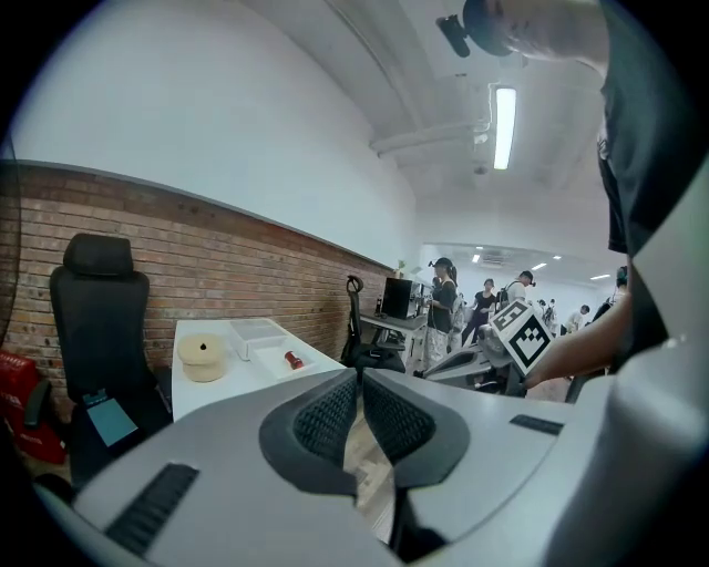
Seen from the camera, the surface at column 308, row 272 lies at a depth of 4.8 ft.
Of the pair the surface at column 480, row 162 and the surface at column 418, row 217, the one farther out is the surface at column 418, row 217.
The camera sees the surface at column 501, row 186 at a depth of 7.2 ft.
From the surface at column 403, row 162 to the surface at column 418, row 217 it is 4.1 ft.
Of the surface at column 204, row 271 and the surface at column 491, row 375, the one with the larger depth is the surface at column 204, row 271.
The distance from the surface at column 204, row 271 to the surface at column 491, row 375 is 4.2 ft.
The surface at column 480, row 162 lies at a distance from the surface at column 501, row 186 of about 3.1 ft.
